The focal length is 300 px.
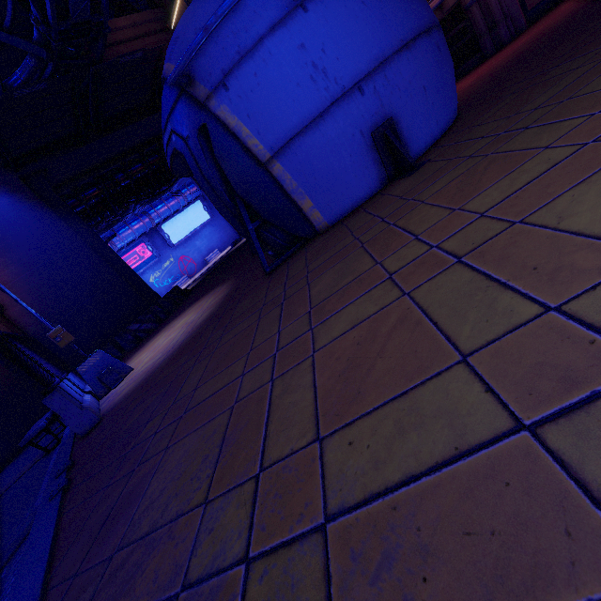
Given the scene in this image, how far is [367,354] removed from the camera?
202 cm

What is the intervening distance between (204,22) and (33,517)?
8.32 m

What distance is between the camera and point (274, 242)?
22.2 feet

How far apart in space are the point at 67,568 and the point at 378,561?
2751 mm

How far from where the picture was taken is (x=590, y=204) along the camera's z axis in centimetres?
177

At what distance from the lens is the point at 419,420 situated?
1.38 meters

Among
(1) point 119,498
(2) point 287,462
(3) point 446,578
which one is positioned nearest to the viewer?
(3) point 446,578

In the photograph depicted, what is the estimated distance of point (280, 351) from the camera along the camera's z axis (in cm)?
297

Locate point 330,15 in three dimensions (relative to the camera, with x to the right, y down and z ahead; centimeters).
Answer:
(48, -463, 488)

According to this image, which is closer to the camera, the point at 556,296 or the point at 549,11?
the point at 556,296

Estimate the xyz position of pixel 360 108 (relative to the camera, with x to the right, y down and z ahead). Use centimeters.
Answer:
(102, -330, 516)

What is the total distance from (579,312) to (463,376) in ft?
1.78

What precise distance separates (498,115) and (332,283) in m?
3.88

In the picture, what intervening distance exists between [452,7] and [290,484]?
18665 millimetres

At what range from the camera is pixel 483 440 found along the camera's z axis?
1.13 m

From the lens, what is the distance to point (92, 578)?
6.69 feet

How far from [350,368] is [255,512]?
3.19 ft

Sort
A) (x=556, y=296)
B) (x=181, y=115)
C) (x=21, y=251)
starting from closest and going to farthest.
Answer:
(x=556, y=296) < (x=181, y=115) < (x=21, y=251)

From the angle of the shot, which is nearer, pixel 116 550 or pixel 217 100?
pixel 116 550

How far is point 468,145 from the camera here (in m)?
4.42

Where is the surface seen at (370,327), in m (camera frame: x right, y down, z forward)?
(0.53, 0.20, 2.26)

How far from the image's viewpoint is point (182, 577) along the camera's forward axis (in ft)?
5.09

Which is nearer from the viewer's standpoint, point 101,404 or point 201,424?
point 201,424
